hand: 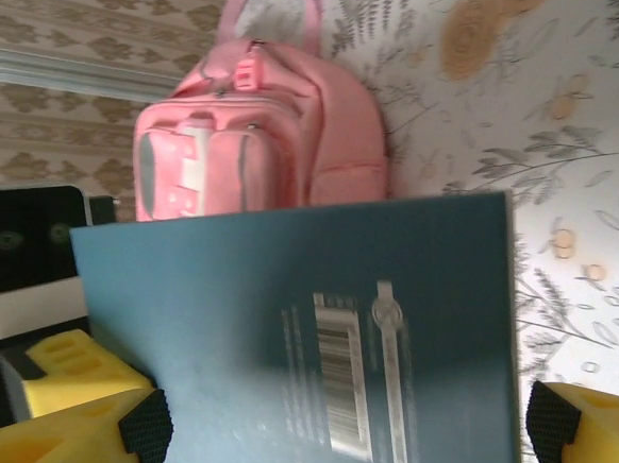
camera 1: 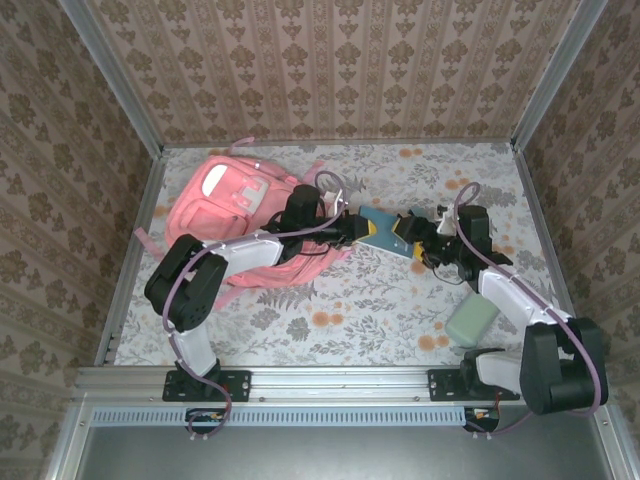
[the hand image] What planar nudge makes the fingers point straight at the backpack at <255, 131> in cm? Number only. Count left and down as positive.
[7.2, -1.3]
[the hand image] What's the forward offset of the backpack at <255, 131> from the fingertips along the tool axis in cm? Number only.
28.4
